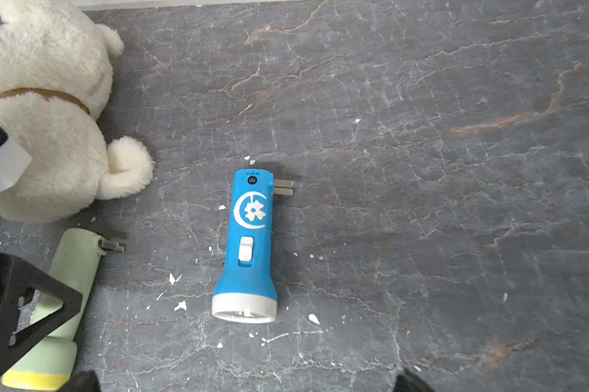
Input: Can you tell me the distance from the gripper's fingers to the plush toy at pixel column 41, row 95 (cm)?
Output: 30.3 cm in a straight line.
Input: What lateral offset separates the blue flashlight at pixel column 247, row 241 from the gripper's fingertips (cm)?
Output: Maybe 0.4 cm left.
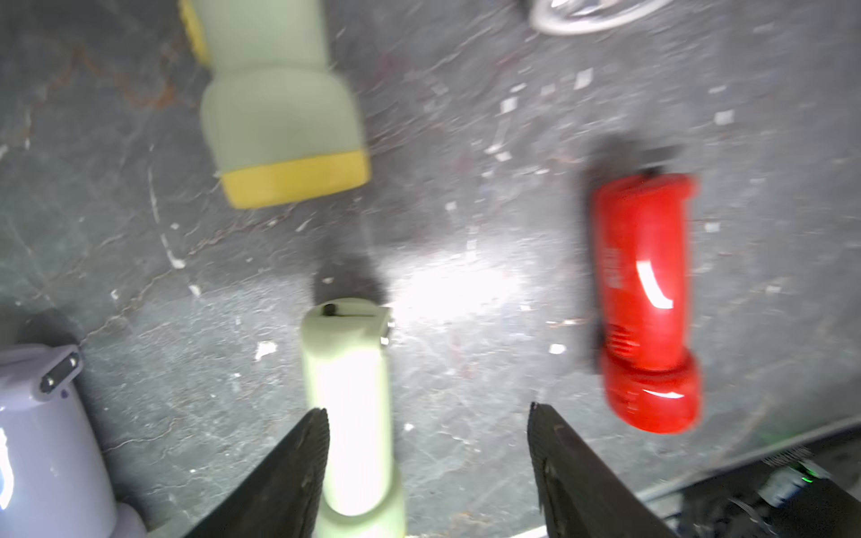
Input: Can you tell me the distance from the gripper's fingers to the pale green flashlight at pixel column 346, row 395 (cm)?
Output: 4.8 cm in a straight line.
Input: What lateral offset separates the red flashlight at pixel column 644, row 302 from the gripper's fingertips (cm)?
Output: Maybe 9.8 cm right.
